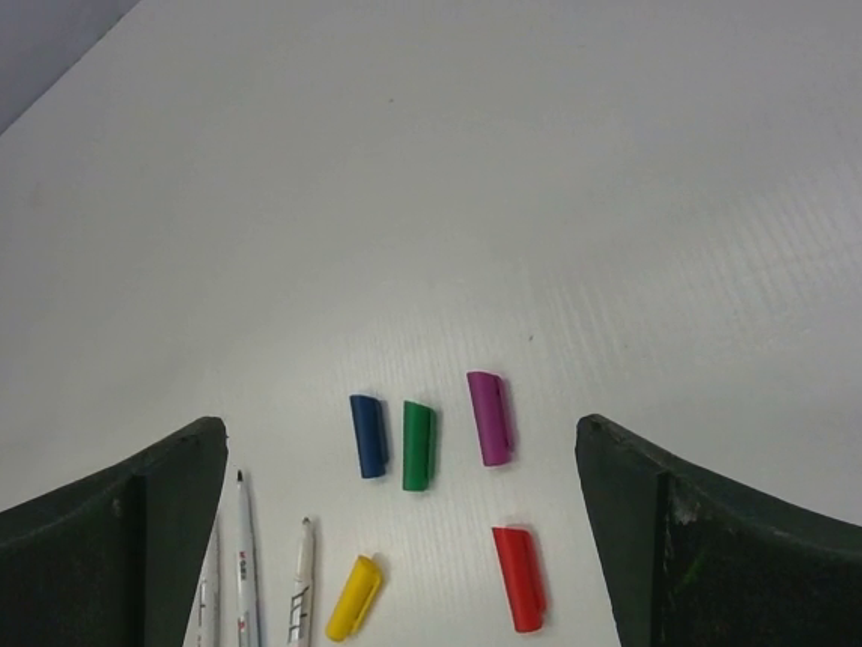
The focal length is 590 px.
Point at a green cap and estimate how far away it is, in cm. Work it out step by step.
Pixel: (418, 417)
Endpoints: (419, 403), (419, 491)
Apparent size = 491 − 403 = 88 px
Physical size ≈ 4.0 cm
Distance = focal length × physical size / apparent size = 590 × 4.0 / 88 = 26.8 cm
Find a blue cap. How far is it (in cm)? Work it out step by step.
Pixel: (366, 410)
Endpoints: (364, 396), (377, 476)
Apparent size = √((377 − 364)² + (476 − 396)²) = 81 px
Physical size ≈ 4.0 cm
Distance = focal length × physical size / apparent size = 590 × 4.0 / 81 = 29.1 cm
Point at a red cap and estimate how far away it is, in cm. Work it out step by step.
Pixel: (516, 545)
Endpoints: (510, 526), (534, 629)
Apparent size = √((534 − 510)² + (629 − 526)²) = 106 px
Physical size ≈ 4.0 cm
Distance = focal length × physical size / apparent size = 590 × 4.0 / 106 = 22.3 cm
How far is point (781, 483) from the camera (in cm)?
20.1
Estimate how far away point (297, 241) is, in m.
0.348
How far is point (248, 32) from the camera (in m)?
0.408
